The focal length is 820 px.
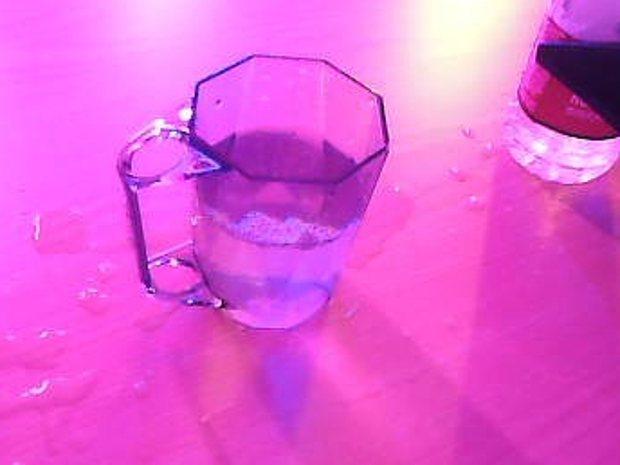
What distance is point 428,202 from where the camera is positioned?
1.467 ft

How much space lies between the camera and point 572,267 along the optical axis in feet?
1.404

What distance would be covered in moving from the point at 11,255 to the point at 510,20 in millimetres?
385

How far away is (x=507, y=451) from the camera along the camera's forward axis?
0.349m

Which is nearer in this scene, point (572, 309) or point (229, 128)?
point (229, 128)

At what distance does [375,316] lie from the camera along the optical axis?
0.389 meters

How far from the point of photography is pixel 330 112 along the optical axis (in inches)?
14.07

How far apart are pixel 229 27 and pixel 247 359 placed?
26.2 centimetres

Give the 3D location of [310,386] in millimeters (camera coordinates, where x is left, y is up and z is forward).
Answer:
(0, -67, 358)

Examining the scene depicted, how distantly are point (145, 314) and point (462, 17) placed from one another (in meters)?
0.339

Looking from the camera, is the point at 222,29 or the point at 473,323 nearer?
the point at 473,323

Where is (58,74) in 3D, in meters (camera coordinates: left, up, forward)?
(0.150, 0.094, 0.483)

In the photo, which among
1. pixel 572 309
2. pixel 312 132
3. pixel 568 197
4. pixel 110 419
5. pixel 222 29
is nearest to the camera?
pixel 110 419

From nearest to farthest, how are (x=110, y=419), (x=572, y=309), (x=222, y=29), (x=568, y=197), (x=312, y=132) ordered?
(x=110, y=419) → (x=312, y=132) → (x=572, y=309) → (x=568, y=197) → (x=222, y=29)

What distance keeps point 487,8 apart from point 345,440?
0.374 metres

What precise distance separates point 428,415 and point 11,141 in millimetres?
261

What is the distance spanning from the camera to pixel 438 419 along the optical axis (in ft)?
1.168

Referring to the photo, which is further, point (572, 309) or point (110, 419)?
point (572, 309)

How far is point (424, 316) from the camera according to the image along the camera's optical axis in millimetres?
393

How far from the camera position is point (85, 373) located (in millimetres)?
348

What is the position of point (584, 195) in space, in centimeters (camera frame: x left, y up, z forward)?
(-15.5, 2.1, 46.8)

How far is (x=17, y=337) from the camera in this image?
35.5cm

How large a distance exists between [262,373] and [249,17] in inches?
11.18
